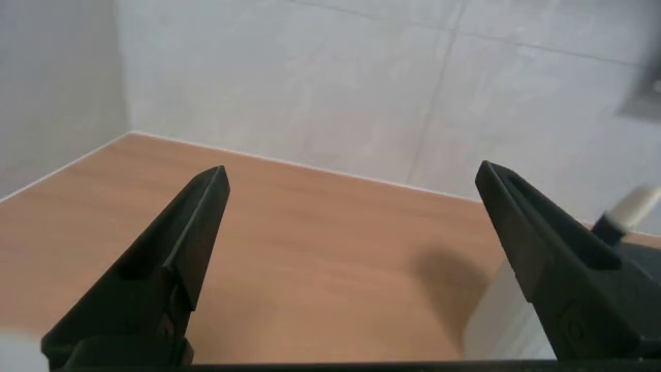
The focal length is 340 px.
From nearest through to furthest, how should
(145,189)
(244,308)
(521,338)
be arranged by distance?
(521,338) → (244,308) → (145,189)

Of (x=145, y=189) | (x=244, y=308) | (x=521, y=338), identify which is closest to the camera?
(x=521, y=338)

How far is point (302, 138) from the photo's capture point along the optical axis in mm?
841

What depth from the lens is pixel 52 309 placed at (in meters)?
0.409

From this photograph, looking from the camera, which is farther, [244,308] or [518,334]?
[244,308]

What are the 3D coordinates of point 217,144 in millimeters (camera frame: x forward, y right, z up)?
(865, -284, 116)

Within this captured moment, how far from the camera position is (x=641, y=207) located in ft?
1.011

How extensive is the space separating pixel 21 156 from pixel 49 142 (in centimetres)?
5.8

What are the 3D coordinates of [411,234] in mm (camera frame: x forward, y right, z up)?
(684, 169, -90)

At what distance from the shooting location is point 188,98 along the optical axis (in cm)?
81.2

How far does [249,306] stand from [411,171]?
1.815 feet

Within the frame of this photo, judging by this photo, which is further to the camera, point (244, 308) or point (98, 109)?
point (98, 109)

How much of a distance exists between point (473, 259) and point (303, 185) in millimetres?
390

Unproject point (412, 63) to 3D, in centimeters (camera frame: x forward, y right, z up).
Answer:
(73.4, 18.4, 27.5)

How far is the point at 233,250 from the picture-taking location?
1.805 ft

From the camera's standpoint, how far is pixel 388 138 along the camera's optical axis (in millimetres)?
823

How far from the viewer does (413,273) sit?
58.0 cm

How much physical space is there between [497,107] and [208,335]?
0.738 metres

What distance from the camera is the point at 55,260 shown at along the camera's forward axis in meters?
0.471

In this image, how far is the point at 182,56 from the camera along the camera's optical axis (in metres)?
0.764

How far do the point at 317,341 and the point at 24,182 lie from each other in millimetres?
597

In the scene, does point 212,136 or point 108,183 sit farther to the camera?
point 212,136

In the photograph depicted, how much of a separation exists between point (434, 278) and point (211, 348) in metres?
0.371
